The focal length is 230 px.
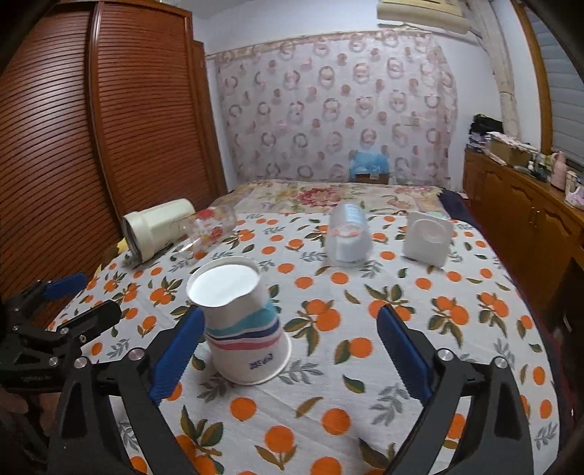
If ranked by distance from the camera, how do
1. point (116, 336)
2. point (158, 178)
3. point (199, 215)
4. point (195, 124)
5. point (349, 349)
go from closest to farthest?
1. point (349, 349)
2. point (116, 336)
3. point (199, 215)
4. point (158, 178)
5. point (195, 124)

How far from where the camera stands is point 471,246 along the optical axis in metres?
0.267

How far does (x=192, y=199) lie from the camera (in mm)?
1220

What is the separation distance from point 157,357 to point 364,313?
18.8cm

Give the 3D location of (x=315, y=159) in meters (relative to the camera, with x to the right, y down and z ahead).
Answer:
(0.246, -0.840, 2.065)

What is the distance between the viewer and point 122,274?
0.320 metres

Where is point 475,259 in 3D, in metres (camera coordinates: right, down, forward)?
(0.263, 0.018, 0.241)

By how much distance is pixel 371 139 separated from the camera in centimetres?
181.9

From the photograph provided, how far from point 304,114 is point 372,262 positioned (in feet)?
6.625

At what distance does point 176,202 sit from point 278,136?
1926 millimetres

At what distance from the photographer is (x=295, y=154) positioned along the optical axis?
6.848ft

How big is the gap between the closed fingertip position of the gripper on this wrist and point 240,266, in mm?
51

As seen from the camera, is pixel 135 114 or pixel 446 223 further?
pixel 135 114

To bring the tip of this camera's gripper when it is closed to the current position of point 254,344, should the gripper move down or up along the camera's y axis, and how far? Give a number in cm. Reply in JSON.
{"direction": "down", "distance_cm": 3.0}

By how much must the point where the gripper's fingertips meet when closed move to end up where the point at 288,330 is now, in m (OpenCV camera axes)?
(-0.003, 0.043, 0.073)

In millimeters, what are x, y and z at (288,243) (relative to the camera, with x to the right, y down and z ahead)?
(-4, -5, 341)

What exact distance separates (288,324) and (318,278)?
0.243ft

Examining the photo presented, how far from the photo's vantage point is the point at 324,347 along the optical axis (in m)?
0.180

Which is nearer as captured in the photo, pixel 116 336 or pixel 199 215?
pixel 116 336

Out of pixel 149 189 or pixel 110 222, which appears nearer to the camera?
pixel 110 222

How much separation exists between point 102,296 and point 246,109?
87.80 inches

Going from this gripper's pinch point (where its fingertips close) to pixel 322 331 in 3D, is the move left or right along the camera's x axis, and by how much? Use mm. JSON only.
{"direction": "right", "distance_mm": 28}

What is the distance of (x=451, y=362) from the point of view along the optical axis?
5.6cm

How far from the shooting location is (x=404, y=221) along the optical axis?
35.7cm

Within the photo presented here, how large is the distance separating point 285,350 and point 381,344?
0.276 feet

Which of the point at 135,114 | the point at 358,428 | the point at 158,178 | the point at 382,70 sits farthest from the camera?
the point at 382,70

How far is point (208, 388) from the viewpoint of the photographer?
153 millimetres
